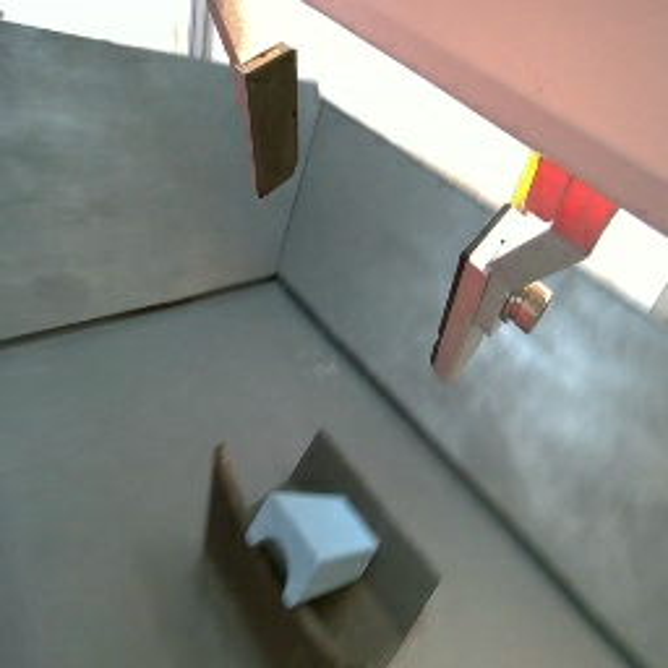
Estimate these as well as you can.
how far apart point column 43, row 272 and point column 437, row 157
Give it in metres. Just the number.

0.501

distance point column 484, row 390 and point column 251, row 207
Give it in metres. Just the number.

0.315

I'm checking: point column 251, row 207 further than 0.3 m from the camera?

Yes

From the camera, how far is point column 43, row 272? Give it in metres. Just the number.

0.356

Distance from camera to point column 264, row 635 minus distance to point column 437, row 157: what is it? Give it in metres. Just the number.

-0.361

